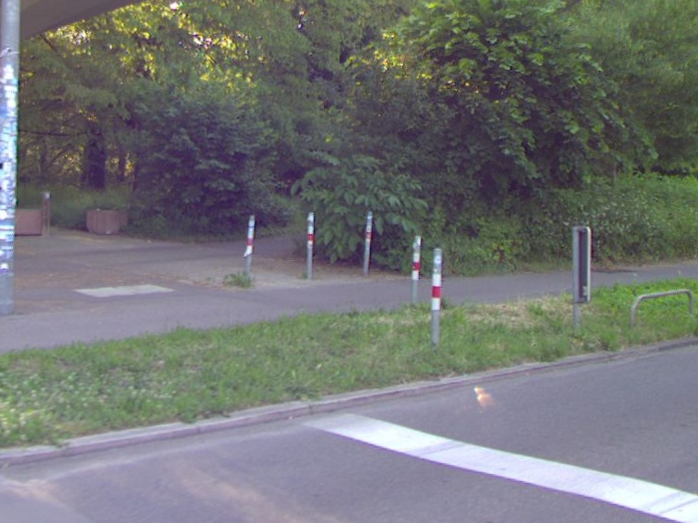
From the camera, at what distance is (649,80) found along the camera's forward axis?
1854 centimetres

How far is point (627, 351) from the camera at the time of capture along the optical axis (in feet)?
33.4

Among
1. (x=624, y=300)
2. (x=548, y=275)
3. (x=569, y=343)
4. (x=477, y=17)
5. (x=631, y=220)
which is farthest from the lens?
(x=631, y=220)

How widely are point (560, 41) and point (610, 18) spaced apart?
1445mm

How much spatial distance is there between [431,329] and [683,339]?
313 centimetres

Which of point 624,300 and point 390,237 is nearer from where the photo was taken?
point 624,300

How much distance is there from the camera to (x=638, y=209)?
800 inches

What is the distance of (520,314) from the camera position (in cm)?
1156

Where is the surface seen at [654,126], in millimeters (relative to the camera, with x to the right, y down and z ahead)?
(5615, -2441, 19224)

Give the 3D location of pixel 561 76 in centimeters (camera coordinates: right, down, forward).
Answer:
(372, -311, 1784)

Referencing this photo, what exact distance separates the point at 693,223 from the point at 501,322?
13.7m

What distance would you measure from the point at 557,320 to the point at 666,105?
1027 centimetres

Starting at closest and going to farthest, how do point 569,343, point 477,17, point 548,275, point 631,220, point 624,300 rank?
point 569,343 < point 624,300 < point 548,275 < point 477,17 < point 631,220

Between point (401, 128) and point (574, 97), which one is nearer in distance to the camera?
point (401, 128)

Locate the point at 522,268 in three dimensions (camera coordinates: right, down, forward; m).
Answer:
(2.89, 0.07, 17.25)

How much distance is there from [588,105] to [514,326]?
8113 millimetres

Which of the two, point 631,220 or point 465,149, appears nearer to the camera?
point 465,149

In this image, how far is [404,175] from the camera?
52.8ft

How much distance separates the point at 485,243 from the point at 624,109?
4.80 m

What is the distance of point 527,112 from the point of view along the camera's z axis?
698 inches

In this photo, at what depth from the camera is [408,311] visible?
1101 cm

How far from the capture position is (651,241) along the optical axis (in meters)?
21.0

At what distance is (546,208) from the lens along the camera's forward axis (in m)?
18.0
